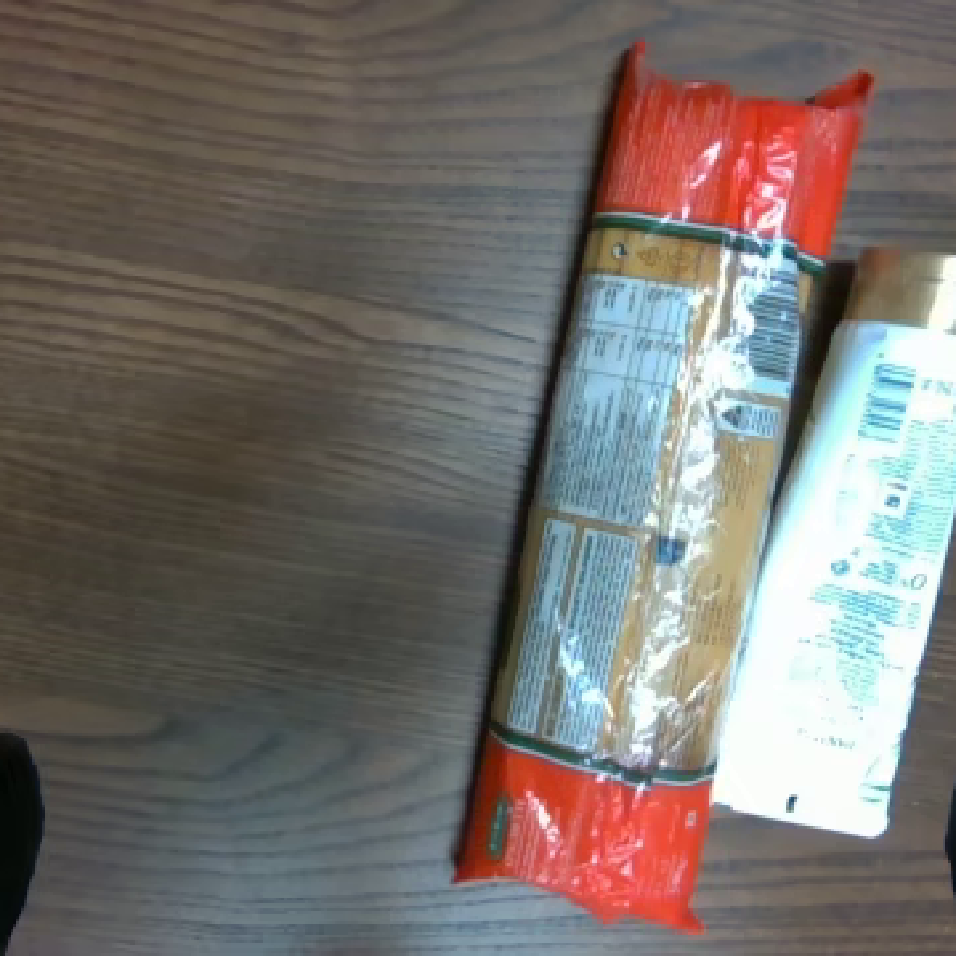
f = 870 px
- is the tube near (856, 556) less than 0.024 meters across
Answer yes or no.
- No
- Does the tube need moving right or left to be centred horizontally in the frame?
- Left
